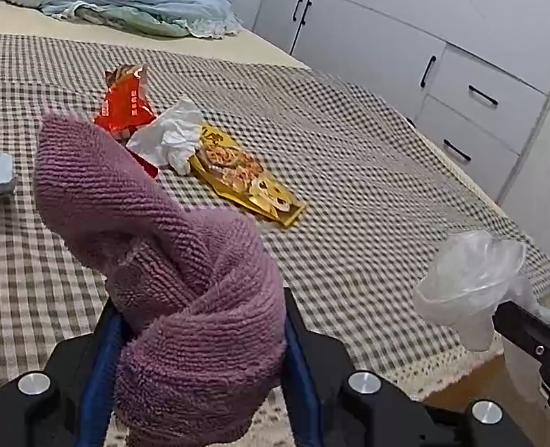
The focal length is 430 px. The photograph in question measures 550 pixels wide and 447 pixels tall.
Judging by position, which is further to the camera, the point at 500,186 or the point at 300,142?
the point at 500,186

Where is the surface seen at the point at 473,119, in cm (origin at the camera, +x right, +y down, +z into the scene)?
(66.8, -32.3, 127.8)

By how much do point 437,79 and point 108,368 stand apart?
1.528m

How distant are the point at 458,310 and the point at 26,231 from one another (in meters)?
0.311

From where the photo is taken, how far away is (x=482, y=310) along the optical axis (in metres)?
0.195

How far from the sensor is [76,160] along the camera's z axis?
0.091 m

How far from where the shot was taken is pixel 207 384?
0.090 metres

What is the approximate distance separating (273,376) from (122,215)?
5.2 centimetres

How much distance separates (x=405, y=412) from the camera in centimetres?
7.2

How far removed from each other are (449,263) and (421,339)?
207 mm

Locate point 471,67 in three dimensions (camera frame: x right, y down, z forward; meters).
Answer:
(0.676, -0.496, 1.253)

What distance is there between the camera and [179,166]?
1.556 ft

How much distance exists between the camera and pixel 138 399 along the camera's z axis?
3.51 inches

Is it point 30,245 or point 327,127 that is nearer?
point 30,245

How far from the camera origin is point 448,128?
136.1cm

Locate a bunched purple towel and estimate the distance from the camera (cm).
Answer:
[160,231], 9.7 cm

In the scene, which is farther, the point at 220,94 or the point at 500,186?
the point at 500,186

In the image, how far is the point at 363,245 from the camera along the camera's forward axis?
493 millimetres
